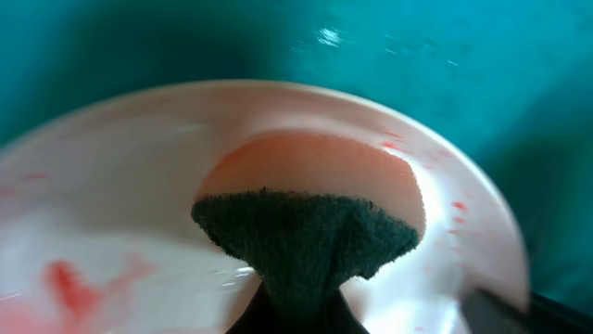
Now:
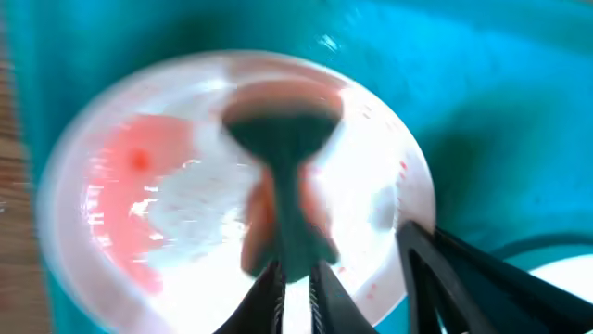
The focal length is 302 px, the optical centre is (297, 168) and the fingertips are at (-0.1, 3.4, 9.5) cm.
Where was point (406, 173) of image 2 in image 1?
[466, 217]
